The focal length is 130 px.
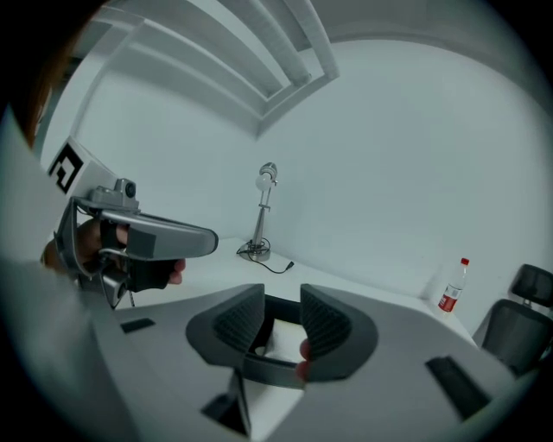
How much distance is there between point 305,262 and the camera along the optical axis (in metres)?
0.63

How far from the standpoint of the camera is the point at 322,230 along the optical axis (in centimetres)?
58.8

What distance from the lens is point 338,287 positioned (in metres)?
0.45

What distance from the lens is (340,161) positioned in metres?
0.54

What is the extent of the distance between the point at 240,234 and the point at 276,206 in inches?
13.03

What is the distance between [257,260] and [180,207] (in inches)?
17.41

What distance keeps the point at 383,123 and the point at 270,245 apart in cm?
85.1

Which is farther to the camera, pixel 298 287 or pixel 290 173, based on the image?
pixel 290 173

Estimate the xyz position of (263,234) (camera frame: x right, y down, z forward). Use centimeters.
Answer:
(-9.5, 8.7, 77.5)

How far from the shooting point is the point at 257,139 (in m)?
0.81

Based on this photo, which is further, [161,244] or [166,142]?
[166,142]

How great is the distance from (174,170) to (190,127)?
0.22 m

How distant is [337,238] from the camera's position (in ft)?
1.81

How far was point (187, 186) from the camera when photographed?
0.54m

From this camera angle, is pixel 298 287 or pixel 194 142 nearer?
pixel 298 287

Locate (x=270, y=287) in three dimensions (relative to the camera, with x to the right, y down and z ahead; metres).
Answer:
(-0.027, 0.222, 0.403)

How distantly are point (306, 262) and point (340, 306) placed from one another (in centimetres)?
59.3

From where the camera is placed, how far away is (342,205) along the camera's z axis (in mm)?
539

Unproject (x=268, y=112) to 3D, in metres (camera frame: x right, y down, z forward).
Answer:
(-0.075, -0.757, 0.766)

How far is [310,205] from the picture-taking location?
0.62 meters

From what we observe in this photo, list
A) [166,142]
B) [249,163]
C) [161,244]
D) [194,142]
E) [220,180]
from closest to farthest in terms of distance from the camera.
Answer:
[161,244] < [166,142] < [194,142] < [220,180] < [249,163]

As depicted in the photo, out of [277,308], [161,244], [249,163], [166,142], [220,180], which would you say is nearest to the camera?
[161,244]

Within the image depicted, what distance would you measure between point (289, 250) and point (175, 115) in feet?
2.85
